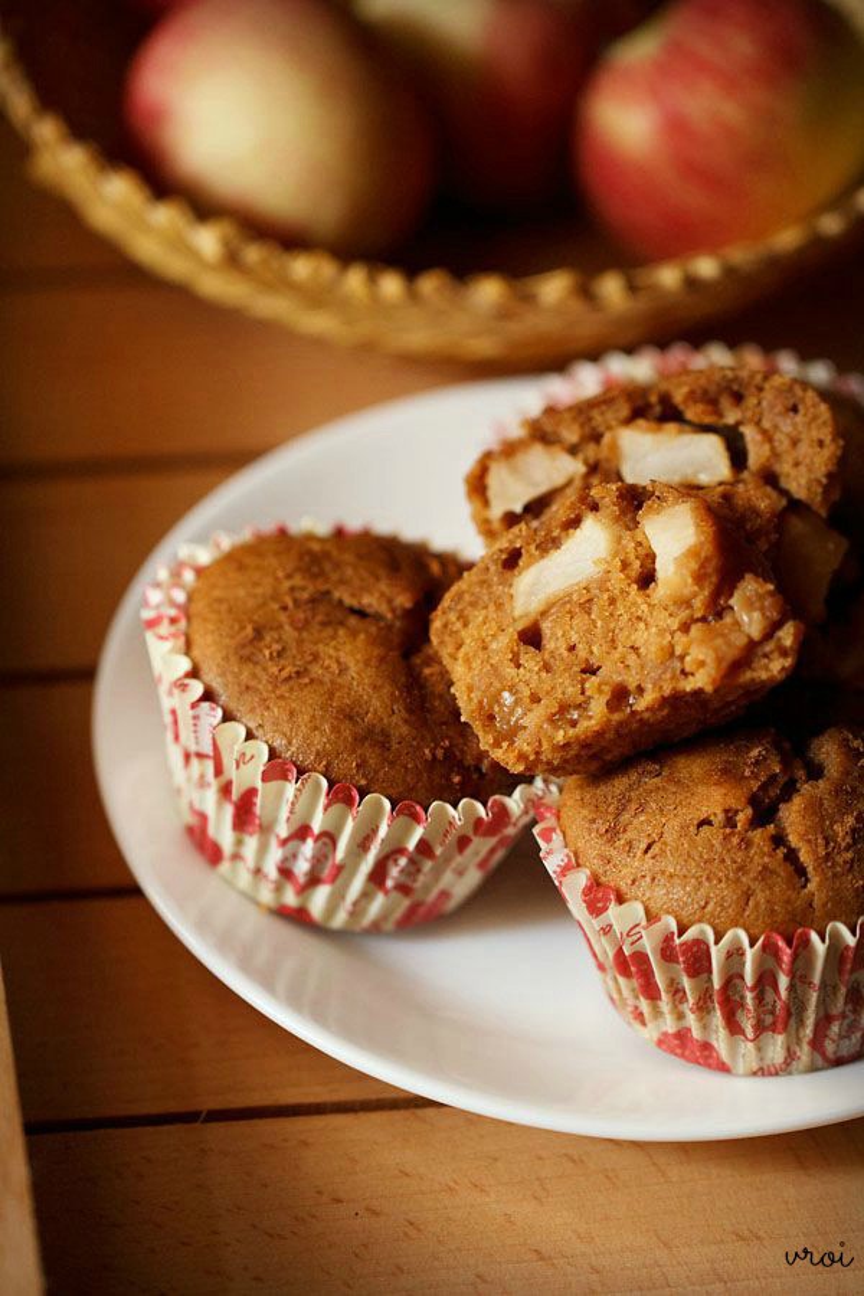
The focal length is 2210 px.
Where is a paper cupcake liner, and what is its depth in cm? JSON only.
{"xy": [308, 812], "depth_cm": 37.5}
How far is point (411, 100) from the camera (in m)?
0.485
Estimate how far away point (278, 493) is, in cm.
45.5
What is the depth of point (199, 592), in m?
0.401
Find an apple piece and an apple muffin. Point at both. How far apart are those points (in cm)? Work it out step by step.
Apple piece: at (808, 560), depth ≈ 36.8 cm
Apple muffin: at (666, 442), depth ≈ 38.0 cm
Offset across the image ≈ 3.1 cm
Depth offset = 38.0 - 36.8 = 1.2 cm
Total distance = √(offset across the image² + depth offset²) = √(3.1² + 1.2²) = 3.3 cm
